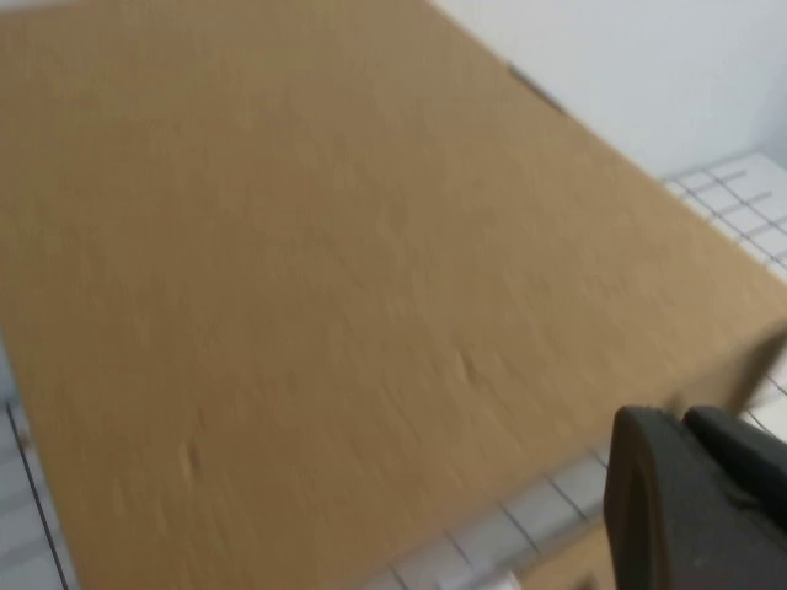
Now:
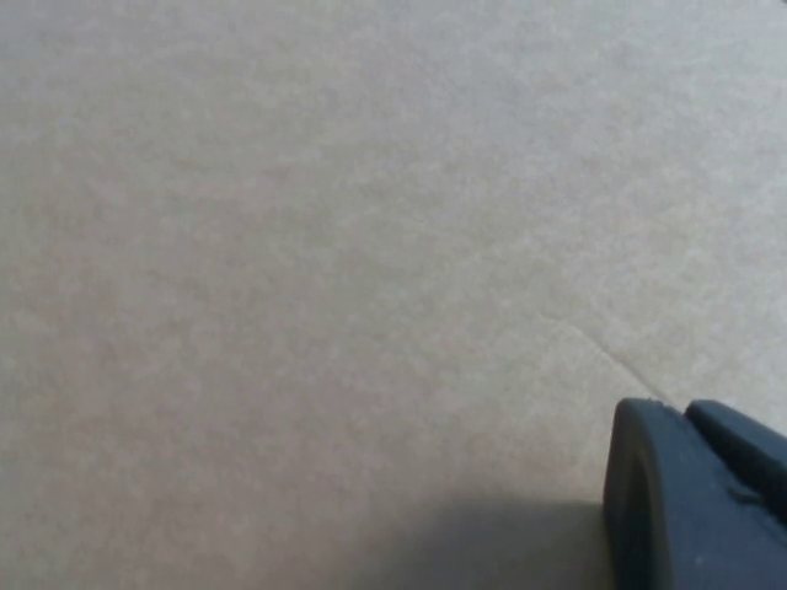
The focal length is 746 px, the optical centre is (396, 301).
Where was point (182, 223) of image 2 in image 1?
[159, 179]
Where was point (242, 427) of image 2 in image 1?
[170, 265]
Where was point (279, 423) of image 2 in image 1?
[188, 265]
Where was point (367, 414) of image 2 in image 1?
[230, 265]
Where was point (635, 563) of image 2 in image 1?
on the gripper
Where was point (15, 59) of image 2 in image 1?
[83, 95]
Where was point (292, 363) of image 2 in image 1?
[199, 242]
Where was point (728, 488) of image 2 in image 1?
on the gripper
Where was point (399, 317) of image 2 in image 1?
[258, 228]
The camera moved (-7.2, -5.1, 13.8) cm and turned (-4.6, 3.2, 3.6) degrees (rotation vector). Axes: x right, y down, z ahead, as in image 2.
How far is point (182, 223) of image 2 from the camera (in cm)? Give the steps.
Match in image 1: (159, 179)
Lens distortion: small
With the camera's turn undone = (159, 179) rotated by (4.6, -3.2, -3.6) degrees = (99, 131)
Parallax in y = 131 − 223 = -92 px
Pixels from centre = 131 − 301 = -170 px
Depth = (focal length × move down − pixels from centre × move ahead) / parallax = (746 × (-5.1) − (-170) × 13.8) / (-92) = (-3804.6 − (-2346)) / (-92) = -1458.6 / (-92) = 15.9 cm
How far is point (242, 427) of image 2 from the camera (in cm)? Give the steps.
Match in image 1: (170, 265)
Lens distortion: small
With the camera's turn undone = (170, 265) rotated by (4.6, -3.2, -3.6) degrees = (118, 219)
Parallax in y = 219 − 427 = -208 px
Pixels from centre = 219 − 301 = -82 px
Depth = (focal length × move down − pixels from centre × move ahead) / parallax = (746 × (-5.1) − (-82) × 13.8) / (-208) = (-3804.6 − (-1131.6)) / (-208) = -2673 / (-208) = 12.9 cm
